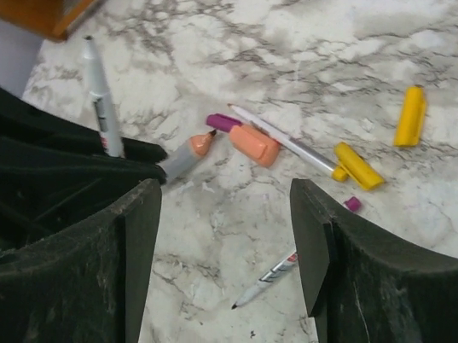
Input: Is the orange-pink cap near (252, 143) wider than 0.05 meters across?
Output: no
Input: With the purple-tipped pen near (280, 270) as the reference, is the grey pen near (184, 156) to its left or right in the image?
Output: left
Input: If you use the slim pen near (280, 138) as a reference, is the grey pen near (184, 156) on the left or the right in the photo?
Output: left
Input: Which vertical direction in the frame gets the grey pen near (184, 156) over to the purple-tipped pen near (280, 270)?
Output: down
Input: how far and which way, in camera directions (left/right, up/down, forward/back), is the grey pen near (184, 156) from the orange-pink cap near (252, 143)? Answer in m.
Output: 0.064 to the left, 0.013 down and 0.050 forward
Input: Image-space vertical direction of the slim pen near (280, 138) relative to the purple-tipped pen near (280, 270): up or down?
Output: up
